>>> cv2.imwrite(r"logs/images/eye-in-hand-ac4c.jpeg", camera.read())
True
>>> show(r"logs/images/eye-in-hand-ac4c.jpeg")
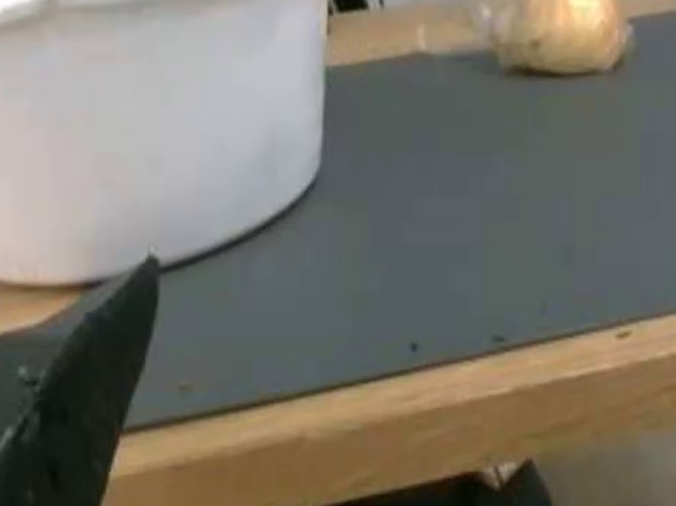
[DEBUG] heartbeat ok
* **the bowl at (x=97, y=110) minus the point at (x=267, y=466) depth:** 5.0 cm.
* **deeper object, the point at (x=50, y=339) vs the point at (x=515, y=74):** The point at (x=515, y=74).
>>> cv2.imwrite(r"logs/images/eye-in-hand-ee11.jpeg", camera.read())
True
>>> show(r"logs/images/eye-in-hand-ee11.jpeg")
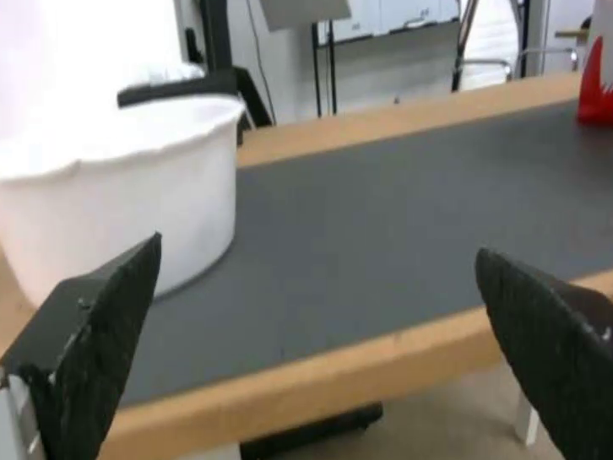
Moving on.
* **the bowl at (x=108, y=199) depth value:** 26.9 cm.
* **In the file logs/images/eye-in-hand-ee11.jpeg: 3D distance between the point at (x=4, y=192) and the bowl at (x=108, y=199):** 6.7 cm.
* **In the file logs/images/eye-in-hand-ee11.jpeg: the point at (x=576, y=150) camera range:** 50.5 cm.
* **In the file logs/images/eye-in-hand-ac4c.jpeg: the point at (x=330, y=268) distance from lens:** 29.5 cm.
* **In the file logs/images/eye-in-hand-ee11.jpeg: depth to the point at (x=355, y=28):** 287.9 cm.
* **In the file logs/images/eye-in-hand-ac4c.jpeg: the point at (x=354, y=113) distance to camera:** 46.9 cm.
